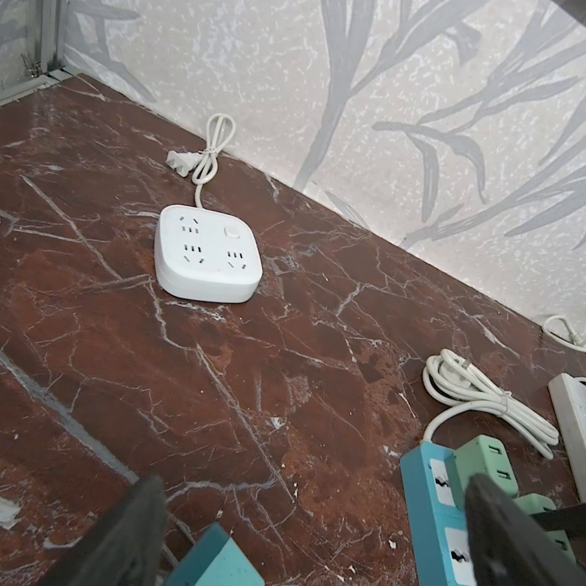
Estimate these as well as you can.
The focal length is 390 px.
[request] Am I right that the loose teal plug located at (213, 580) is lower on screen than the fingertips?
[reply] Yes.
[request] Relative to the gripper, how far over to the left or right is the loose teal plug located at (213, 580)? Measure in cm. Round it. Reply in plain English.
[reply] The arm's lateral step to align the jaws with the loose teal plug located at (213, 580) is 5 centimetres left.
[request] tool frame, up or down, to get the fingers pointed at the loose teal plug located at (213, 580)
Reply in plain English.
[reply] In gripper coordinates, the vertical direction toward the loose teal plug located at (213, 580) is down.
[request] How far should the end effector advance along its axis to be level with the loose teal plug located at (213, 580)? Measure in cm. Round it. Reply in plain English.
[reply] The forward distance from the fingertips along the gripper's axis to the loose teal plug located at (213, 580) is 6 centimetres.
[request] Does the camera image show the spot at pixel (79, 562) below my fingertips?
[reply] Yes.
